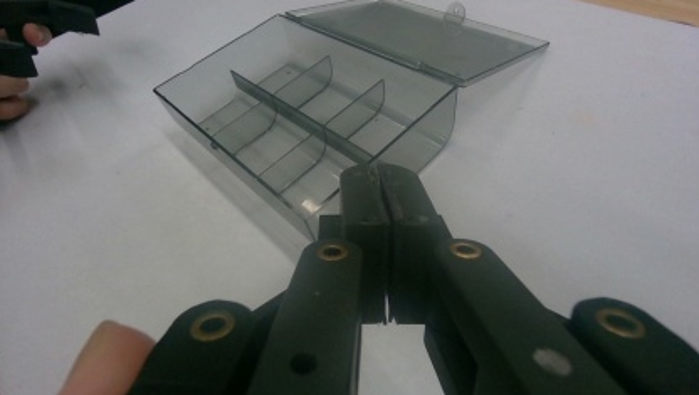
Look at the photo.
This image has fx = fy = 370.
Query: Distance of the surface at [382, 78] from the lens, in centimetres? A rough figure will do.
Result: 26 cm, roughly.
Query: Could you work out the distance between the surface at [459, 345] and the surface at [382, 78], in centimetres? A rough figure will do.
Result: About 23 cm.
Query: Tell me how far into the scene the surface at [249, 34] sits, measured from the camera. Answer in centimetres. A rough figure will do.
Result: 30 cm from the camera.
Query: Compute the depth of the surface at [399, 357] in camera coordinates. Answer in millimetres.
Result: Its depth is about 173 mm.
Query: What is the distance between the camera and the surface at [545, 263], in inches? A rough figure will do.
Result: 7 in from the camera.
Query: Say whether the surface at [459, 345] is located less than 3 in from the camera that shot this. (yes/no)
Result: Yes
